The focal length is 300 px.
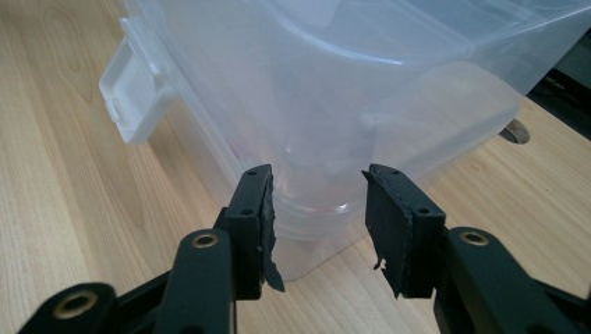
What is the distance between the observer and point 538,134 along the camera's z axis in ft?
1.178

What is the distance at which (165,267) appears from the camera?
204 millimetres

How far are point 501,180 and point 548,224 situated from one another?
5.5cm

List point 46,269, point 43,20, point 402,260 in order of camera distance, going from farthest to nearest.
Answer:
point 43,20
point 46,269
point 402,260

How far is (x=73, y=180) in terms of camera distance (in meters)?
0.230

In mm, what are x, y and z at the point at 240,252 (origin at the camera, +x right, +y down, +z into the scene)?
(-13, 21, 74)

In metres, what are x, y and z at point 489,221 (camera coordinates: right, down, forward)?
(0.176, 0.050, 0.271)

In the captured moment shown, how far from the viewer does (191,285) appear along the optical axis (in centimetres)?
5.6

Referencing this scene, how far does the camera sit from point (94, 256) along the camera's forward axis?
201 millimetres

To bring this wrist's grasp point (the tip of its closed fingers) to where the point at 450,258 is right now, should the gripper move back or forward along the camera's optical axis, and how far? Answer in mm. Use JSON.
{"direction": "back", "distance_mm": 45}

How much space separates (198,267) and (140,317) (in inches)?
0.62

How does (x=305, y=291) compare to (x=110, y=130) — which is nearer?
(x=305, y=291)

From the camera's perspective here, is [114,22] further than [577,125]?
No

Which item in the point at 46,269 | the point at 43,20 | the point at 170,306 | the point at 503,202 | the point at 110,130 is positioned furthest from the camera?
the point at 43,20

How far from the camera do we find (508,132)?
0.351m

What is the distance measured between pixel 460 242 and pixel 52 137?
0.303m

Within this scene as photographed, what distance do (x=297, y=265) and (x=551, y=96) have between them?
205.8 cm

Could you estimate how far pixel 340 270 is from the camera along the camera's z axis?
0.223m

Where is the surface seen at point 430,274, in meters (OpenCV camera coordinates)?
(0.034, 0.027, 0.075)

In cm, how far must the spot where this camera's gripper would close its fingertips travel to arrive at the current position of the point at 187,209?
15.2

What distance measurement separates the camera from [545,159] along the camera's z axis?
0.334 m

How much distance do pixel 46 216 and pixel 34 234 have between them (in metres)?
0.014

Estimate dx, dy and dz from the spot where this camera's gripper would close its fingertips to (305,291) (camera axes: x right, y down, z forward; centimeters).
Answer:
(-0.1, 8.1, 9.9)

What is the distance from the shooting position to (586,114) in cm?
159.0

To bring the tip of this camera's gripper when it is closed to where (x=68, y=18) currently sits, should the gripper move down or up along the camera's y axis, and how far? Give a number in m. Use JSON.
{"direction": "up", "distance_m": 0.176}

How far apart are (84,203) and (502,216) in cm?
35.1

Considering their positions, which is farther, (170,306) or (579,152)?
(579,152)
